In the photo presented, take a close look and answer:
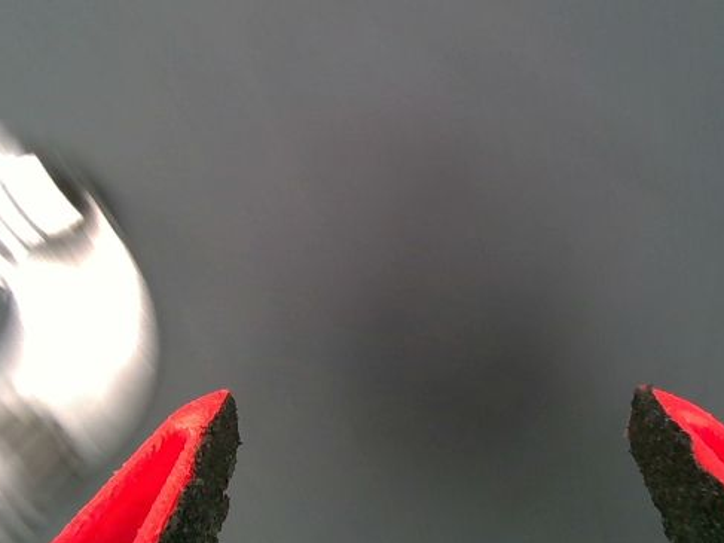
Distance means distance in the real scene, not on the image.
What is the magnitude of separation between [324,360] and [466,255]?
0.236ft

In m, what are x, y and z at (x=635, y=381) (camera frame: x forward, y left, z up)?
(0.246, -0.120, -0.048)

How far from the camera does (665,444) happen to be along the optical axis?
3.30 inches

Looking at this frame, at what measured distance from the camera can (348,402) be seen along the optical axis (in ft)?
0.790

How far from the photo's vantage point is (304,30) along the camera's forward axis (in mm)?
210

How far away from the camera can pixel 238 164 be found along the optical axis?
0.717 ft

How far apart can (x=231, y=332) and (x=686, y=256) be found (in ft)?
0.627

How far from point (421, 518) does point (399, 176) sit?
0.150m

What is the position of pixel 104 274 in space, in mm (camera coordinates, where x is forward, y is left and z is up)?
(221, 97, -1)

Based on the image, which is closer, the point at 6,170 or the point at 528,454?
the point at 6,170

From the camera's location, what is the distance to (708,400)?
24.9 centimetres

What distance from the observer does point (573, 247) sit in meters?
0.232

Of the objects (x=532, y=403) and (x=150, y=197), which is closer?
(x=150, y=197)

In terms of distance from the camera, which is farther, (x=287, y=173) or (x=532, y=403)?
(x=532, y=403)

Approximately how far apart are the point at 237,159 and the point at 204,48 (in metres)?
0.041

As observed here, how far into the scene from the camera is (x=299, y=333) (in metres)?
0.233

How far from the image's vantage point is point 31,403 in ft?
0.754

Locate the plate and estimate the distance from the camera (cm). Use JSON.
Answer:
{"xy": [76, 353], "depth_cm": 22.7}
